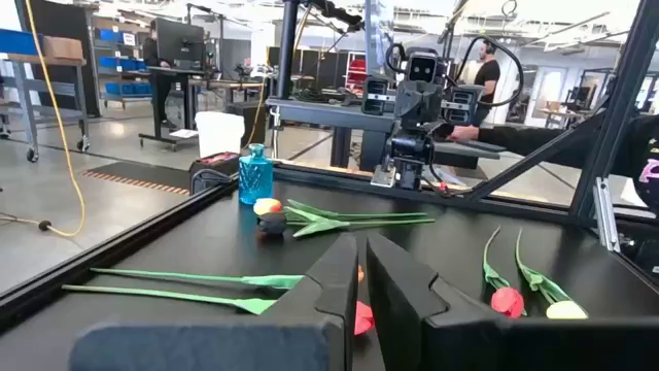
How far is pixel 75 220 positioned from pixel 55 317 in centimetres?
238.3

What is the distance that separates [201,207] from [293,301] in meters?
0.58

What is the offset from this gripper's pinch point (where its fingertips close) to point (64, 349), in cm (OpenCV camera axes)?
(-23.8, 11.8, 17.0)

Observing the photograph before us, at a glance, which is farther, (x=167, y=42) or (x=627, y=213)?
(x=167, y=42)

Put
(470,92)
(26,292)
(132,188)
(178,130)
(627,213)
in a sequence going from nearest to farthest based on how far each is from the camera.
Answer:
(26,292), (470,92), (627,213), (132,188), (178,130)

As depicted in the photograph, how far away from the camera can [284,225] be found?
51.8 centimetres

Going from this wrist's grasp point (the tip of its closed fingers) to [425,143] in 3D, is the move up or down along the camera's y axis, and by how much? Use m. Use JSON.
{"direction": "up", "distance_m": 0.114}

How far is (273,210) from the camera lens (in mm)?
549

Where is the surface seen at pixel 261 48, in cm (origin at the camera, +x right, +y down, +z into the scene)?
(-105.7, -206.3, 491.4)

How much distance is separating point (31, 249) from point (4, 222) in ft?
1.58

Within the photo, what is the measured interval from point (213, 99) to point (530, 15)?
14.121 ft

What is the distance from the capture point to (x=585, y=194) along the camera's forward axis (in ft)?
2.17

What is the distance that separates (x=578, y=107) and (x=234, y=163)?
4.36m

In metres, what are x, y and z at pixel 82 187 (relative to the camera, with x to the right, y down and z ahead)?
(-2.075, -0.013, 2.744)

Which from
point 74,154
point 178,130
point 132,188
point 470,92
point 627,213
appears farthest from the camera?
point 178,130

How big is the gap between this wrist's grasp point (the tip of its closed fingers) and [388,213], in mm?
535

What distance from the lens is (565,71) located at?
4286 millimetres

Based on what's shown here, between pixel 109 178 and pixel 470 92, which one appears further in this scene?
pixel 109 178

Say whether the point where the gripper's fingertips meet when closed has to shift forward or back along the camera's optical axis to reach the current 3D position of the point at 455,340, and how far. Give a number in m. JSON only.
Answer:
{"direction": "back", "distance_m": 0.063}

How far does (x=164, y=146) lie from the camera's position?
4136 millimetres

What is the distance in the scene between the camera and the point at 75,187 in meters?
2.67

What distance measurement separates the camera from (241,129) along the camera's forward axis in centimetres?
302.5

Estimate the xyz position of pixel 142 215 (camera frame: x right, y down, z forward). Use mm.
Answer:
(-1351, 194, 2359)

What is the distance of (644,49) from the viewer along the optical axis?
57.0 centimetres

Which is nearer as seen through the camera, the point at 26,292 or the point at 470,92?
the point at 26,292

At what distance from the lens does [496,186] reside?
69.6cm

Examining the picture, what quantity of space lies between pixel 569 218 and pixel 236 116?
275.0 centimetres
